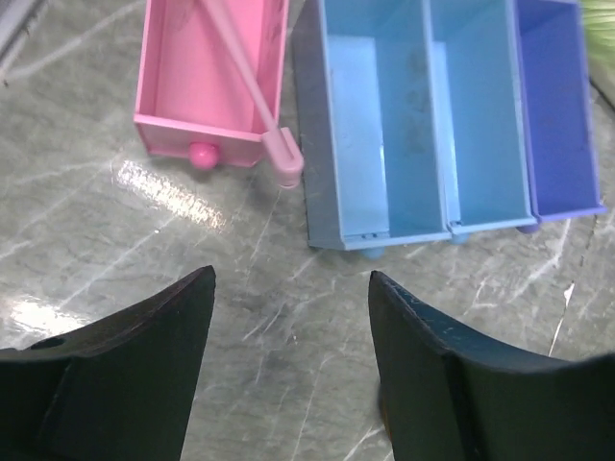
Q1. I need to know which is nearer the camera, point 146,205 or point 258,92.
A1. point 258,92

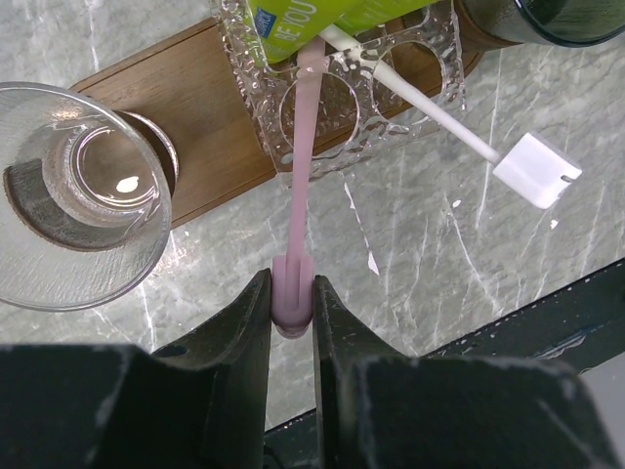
Q2. I need to know which is nearer the camera, point 518,310 or point 343,203.
A2. point 343,203

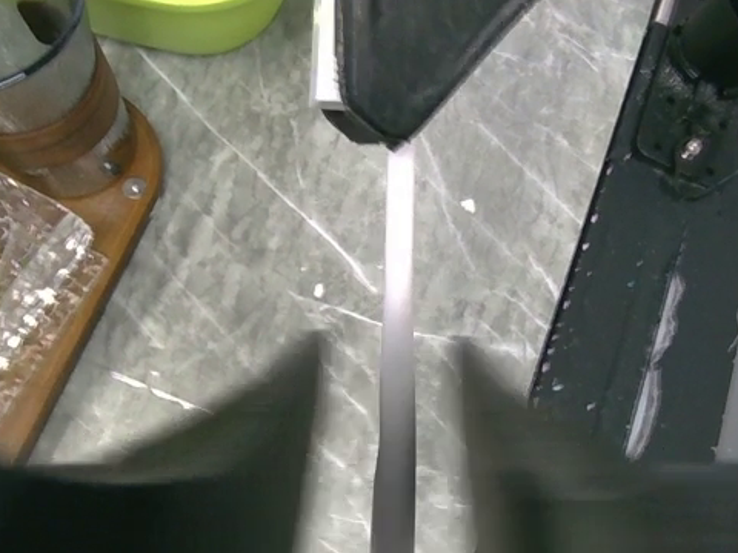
Q3. I need to know which is nearer the camera, point 352,49 or point 34,96.
A3. point 352,49

